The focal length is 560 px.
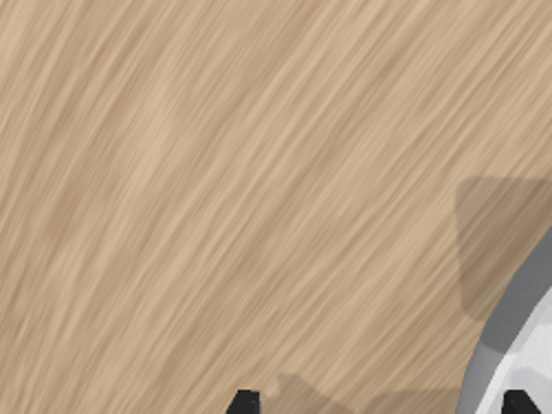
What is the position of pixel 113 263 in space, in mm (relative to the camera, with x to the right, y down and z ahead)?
(-45, 15, 149)

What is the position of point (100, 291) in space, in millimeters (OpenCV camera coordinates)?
(-50, 23, 152)

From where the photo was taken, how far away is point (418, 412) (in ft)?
0.574

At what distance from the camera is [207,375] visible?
0.537 ft

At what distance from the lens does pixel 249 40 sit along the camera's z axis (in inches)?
5.14

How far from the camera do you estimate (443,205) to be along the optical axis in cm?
14.9

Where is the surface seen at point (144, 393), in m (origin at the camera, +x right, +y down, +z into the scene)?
(-0.042, 0.057, 0.165)

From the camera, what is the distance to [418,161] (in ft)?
0.472

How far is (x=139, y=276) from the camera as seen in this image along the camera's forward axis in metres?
0.151

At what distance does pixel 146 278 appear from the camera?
0.495ft

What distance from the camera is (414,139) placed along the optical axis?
142 mm

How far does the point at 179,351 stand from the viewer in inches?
6.30
